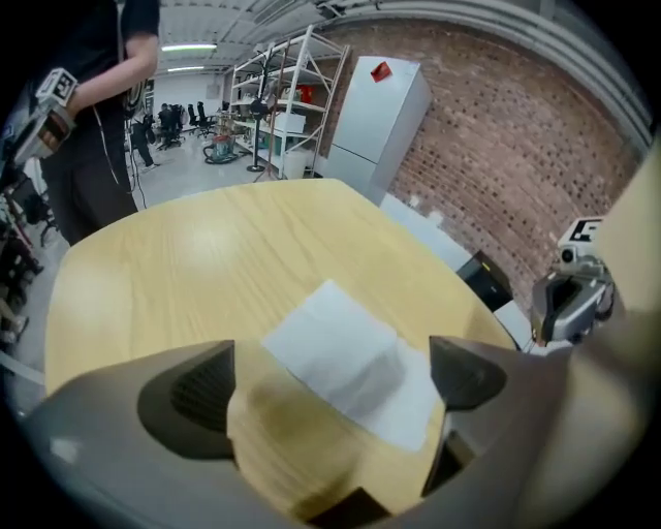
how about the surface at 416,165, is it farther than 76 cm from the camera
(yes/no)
yes
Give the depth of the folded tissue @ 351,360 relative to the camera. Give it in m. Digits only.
0.122
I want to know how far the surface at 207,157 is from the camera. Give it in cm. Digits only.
186.4
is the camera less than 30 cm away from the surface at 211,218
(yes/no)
yes
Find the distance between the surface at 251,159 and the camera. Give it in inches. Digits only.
90.3
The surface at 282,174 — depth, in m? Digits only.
1.898
